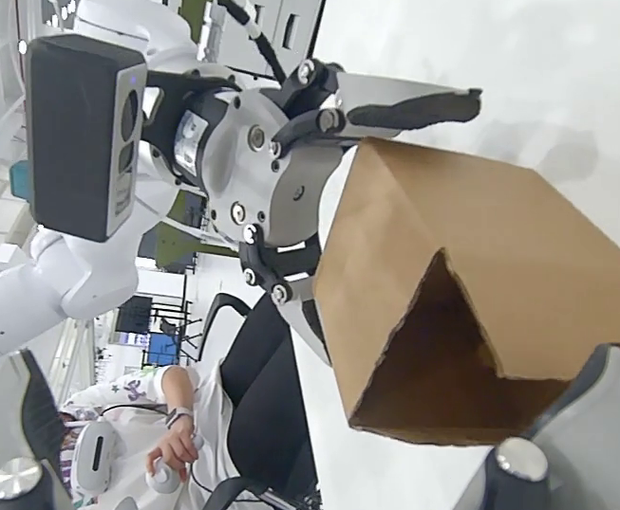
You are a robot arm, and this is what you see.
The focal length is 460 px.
From the viewpoint of this photo, point (44, 279) is 514 mm away.
Point (519, 213) lies at roughly 156 mm from the camera.
Point (497, 489) sits 68 mm from the camera.
Measured from the camera, the farther of point (509, 8) and point (363, 118) is point (509, 8).
